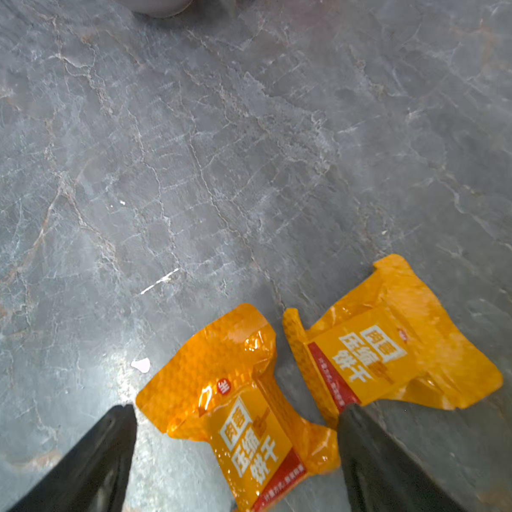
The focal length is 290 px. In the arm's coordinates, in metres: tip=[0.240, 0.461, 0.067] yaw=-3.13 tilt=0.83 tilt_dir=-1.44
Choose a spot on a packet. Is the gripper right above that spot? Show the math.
Packet: pixel (387, 347)
Going straight down, the gripper lands at: (247, 406)
Offset right in the image ≈ 0.063 m
Offset up in the image ≈ 0.024 m
Image right, in the arm's axes = (cos(yaw), sin(yaw)) = (cos(-3.13), sin(-3.13)) = (-1.000, -0.012)
Image up, in the arm's axes = (-sin(yaw), cos(yaw)) = (0.012, -1.000)
Move = offset right × image right + offset up × image up = 0.063 × (-1.000, -0.012) + 0.024 × (0.012, -1.000) = (-0.063, -0.025) m
New position = tip + move = (0.240, 0.461) + (-0.063, -0.025) = (0.177, 0.436) m
Length of the move = √((-0.063)² + (-0.025)²) = 0.068 m
Lined up (within 0.02 m)? 0.068 ≥ 0.02, so no
